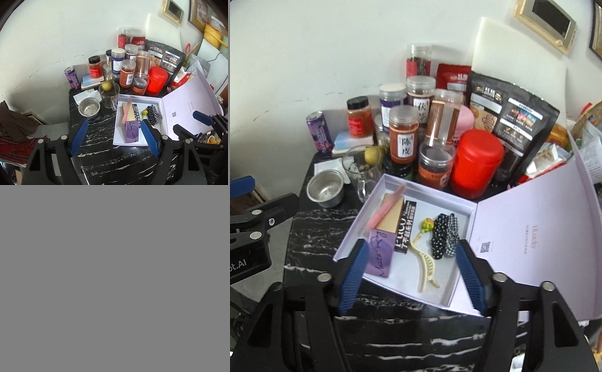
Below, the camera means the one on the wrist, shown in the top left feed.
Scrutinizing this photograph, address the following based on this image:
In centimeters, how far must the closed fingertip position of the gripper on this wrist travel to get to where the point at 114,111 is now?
29.1

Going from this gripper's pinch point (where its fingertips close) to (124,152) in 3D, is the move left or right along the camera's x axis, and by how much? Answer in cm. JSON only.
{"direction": "right", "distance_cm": 4.6}

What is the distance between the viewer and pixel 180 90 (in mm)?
306

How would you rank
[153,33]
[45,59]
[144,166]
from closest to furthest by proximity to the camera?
[144,166] < [45,59] < [153,33]

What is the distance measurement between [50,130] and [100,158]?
0.60m

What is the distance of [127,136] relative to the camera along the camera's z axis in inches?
12.53

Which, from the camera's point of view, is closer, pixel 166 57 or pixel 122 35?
pixel 122 35

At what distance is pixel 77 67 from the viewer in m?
0.43

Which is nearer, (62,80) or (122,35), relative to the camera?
(122,35)

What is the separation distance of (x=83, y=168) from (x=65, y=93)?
1.543 ft

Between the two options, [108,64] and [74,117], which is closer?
[74,117]

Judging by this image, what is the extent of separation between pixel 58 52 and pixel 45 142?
1.380 feet

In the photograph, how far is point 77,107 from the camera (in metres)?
0.43

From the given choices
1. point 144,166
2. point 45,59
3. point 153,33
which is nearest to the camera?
point 144,166

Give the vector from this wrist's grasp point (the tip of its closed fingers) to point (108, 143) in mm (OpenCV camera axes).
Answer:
(-22, 162, 197)

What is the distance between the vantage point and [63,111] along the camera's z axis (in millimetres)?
669

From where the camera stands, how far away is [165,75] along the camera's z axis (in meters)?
0.36

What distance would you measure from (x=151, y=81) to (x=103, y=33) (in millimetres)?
330

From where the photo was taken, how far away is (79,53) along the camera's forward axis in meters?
0.38

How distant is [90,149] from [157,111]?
36.6 cm

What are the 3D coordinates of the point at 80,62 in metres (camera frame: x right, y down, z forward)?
(-0.177, -0.179, 0.418)

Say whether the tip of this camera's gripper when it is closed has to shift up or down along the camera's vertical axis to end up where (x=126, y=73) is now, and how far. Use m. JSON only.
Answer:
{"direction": "up", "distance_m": 0.126}

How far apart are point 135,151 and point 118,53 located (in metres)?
0.41

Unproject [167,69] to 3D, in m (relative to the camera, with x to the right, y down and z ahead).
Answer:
(0.300, -0.150, 0.403)

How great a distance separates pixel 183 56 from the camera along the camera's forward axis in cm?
30.7

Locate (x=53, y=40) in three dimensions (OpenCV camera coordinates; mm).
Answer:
(-275, -257, 269)

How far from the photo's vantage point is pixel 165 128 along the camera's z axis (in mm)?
311
